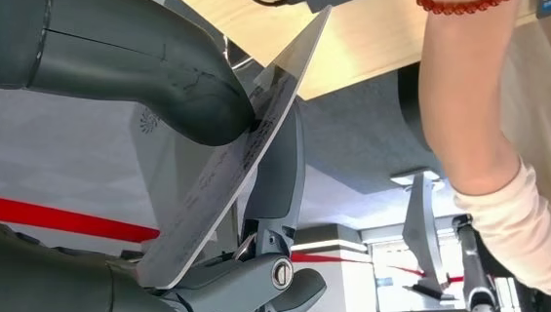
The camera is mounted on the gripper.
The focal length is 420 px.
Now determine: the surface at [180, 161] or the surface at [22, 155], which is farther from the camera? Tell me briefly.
My answer is the surface at [22, 155].
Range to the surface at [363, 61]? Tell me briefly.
The surface at [363, 61] sits about 1.9 ft away.
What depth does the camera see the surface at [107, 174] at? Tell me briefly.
Maybe 10.5 ft.
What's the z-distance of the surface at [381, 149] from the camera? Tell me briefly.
10.5 ft from the camera.
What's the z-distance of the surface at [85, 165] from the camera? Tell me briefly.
Looks like 9.7 ft.
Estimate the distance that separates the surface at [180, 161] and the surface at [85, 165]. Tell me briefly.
Somewhere around 7.1 ft.
